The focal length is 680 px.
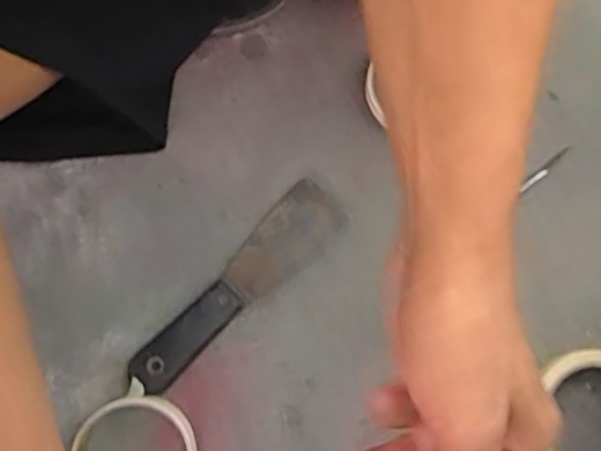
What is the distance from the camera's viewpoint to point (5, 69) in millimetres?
392

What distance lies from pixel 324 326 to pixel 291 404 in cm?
6.1

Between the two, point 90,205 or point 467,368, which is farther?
point 90,205

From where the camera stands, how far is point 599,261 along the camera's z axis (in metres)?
0.520

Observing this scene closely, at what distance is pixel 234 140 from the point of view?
0.538 meters

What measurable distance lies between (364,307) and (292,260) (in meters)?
0.064

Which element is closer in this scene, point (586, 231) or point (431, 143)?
point (431, 143)

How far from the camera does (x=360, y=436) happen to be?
19.50 inches

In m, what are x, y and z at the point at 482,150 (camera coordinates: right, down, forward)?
(0.071, -0.029, 0.265)

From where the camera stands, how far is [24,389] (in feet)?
0.881

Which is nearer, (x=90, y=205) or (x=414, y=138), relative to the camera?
(x=414, y=138)

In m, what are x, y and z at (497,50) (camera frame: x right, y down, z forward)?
(0.075, -0.066, 0.259)

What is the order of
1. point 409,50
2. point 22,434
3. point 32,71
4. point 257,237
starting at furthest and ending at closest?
1. point 257,237
2. point 32,71
3. point 409,50
4. point 22,434

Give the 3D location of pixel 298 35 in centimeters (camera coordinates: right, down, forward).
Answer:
(-0.1, -15.3, 54.9)

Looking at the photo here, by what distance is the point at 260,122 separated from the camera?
0.539m

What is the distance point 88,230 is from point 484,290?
0.350 m

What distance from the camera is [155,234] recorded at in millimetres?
526

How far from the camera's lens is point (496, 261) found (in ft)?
0.888

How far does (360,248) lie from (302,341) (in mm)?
83

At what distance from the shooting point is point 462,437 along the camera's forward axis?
0.253 metres

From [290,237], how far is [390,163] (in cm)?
9.6

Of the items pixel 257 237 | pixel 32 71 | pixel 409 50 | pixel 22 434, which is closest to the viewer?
pixel 22 434

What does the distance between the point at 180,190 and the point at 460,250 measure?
0.307 metres
